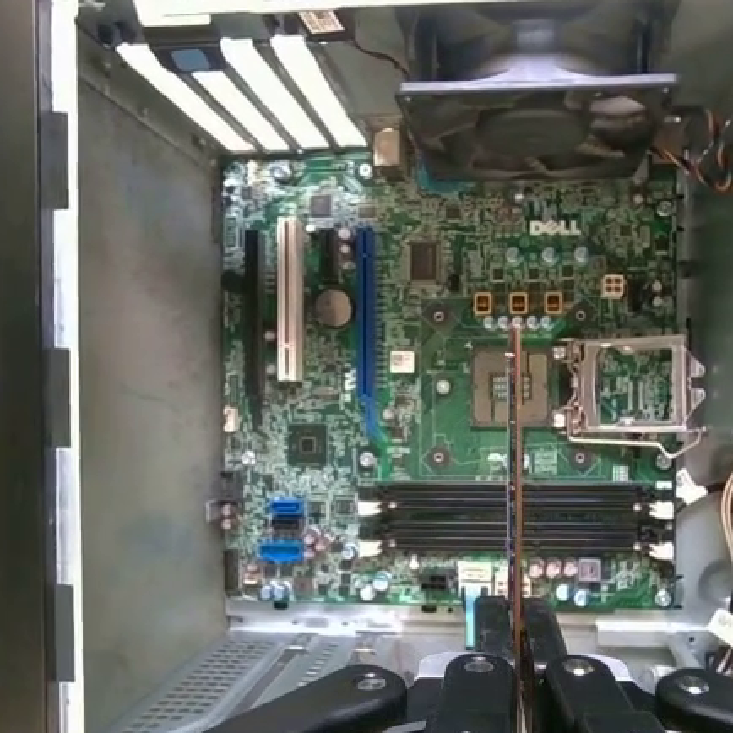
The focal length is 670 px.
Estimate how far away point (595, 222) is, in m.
0.349
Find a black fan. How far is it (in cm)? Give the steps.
Position in the image: (531, 92)
Opposite edges: (399, 92), (671, 87)
Span in the image = √((671 - 399)² + (92 - 87)²) = 272 px
True span ≈ 8.7 cm
Distance from the camera = focal length · true span / span in the image = 670 · 8.7 / 272 = 21.4 cm
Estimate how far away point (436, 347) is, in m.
0.357
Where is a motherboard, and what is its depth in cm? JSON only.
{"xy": [377, 287], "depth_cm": 35.9}
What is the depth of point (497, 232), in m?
0.353
